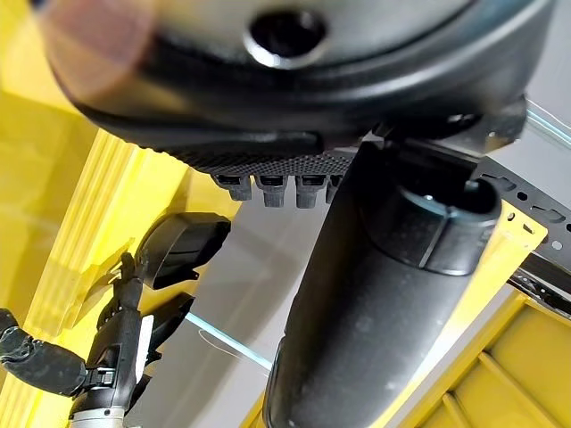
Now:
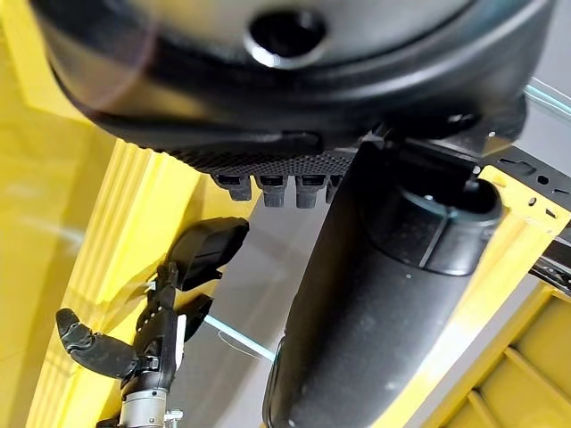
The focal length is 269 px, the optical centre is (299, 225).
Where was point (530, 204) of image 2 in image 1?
[509, 219]
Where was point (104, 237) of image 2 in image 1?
[82, 232]
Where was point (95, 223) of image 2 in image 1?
[72, 217]
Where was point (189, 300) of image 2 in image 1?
[167, 299]
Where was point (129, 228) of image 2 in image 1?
[109, 224]
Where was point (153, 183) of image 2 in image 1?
[136, 178]
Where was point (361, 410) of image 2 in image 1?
on the gripper
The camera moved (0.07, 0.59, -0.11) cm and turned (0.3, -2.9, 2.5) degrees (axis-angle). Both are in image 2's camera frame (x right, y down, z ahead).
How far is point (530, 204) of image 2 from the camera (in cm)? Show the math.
Same point in image 1: (509, 219)
Lens distortion: small
Without the rotation = (509, 219) rotated by (-0.3, 2.9, -2.5) degrees = (531, 210)
Parallax in y = 210 - 204 = 6 px, too small to triangulate
Depth by eye ≈ 26.2 cm
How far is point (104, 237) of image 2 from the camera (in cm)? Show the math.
Same point in image 1: (82, 232)
Lens distortion: small
Without the rotation = (82, 232) rotated by (-0.3, 2.9, -2.5) degrees = (104, 242)
Parallax in y = 242 - 237 = 5 px, too small to triangulate
Depth by eye ≈ 32.5 cm
